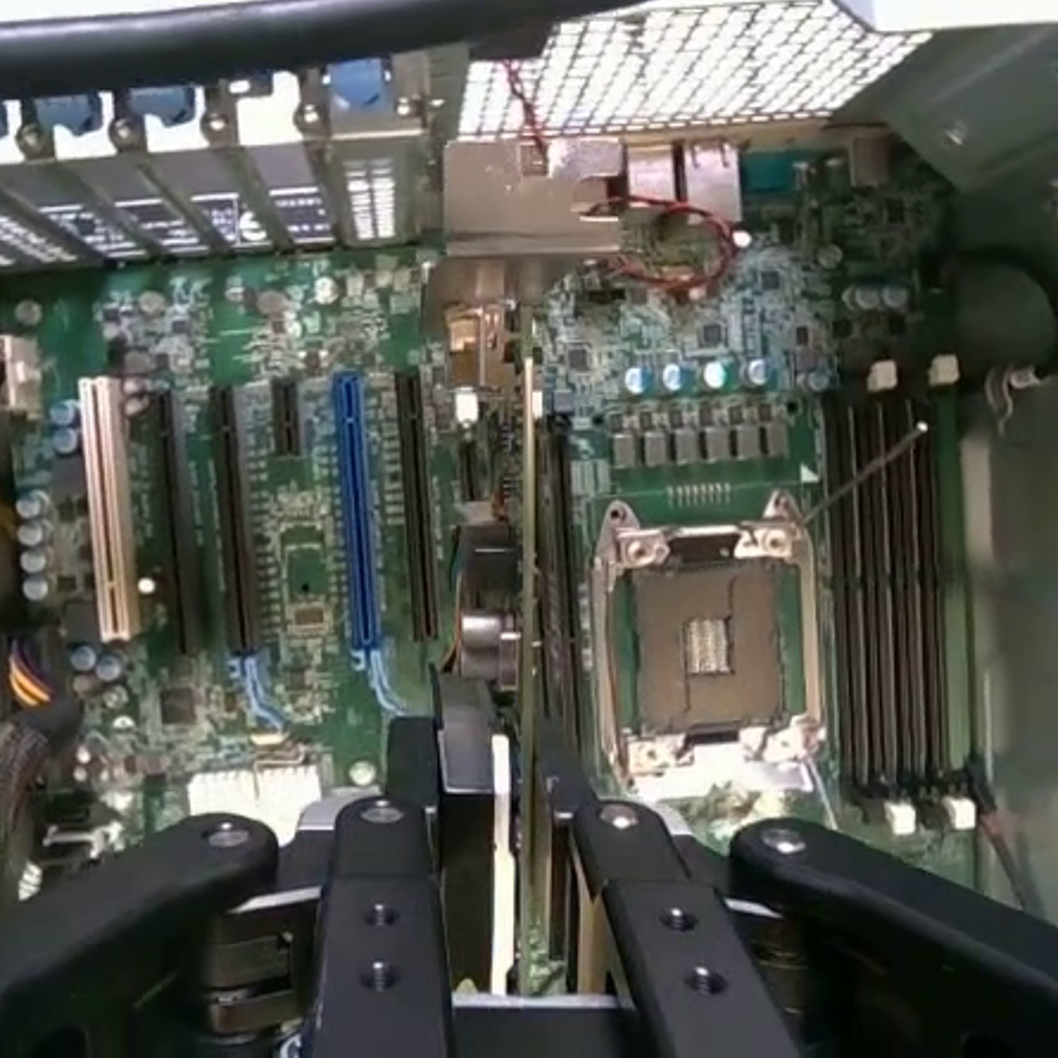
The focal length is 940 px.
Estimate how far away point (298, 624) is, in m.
0.318
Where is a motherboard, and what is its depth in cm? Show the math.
Location: (274, 476)
Endpoints: (19, 546), (959, 512)
Size in pixels = sqrt((959 - 19)**2 + (546 - 512)**2) = 941 px
True size ~ 32.1 cm
Distance from the camera = focal length * true size / size in pixels = 940 * 32.1 / 941 = 32.1 cm
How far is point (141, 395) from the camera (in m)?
0.309
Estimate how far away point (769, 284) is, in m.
0.314
